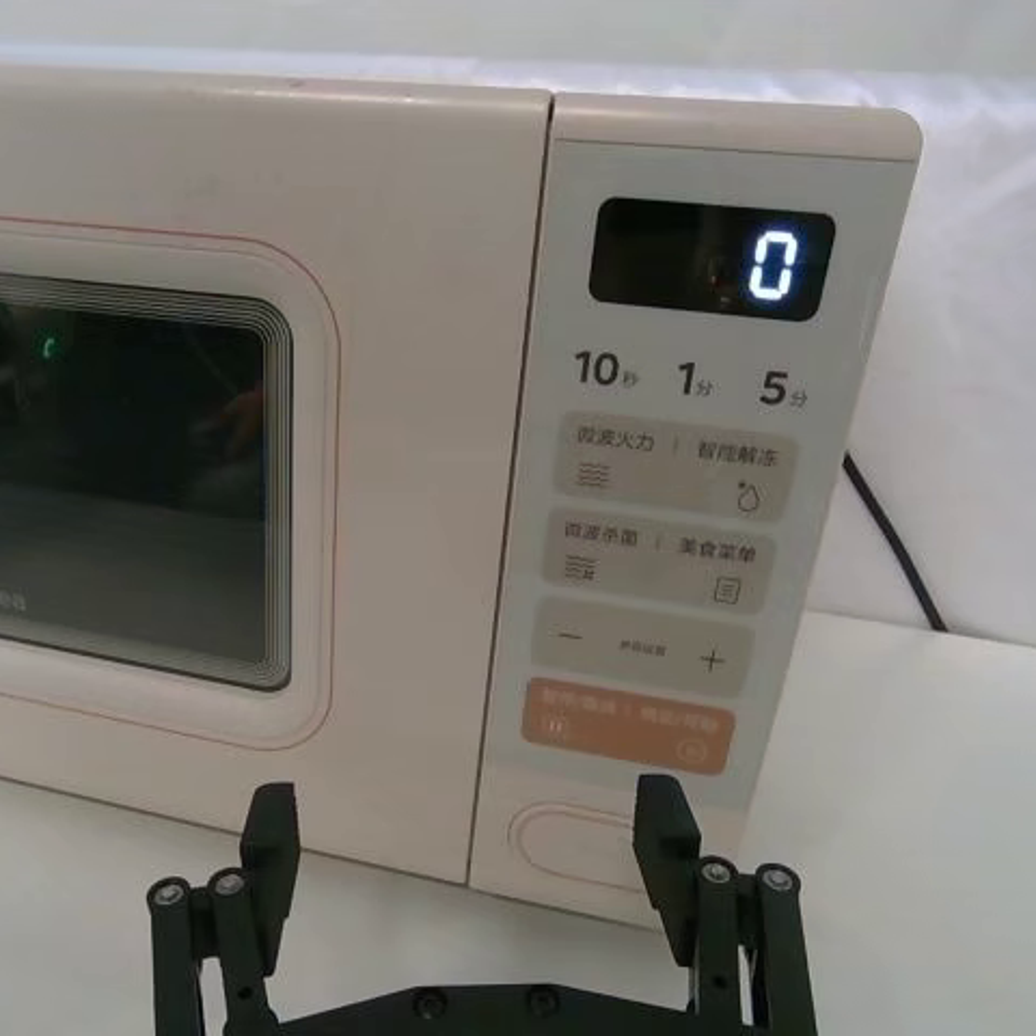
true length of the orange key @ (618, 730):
58mm
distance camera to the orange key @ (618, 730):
247mm
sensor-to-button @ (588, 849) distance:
265mm
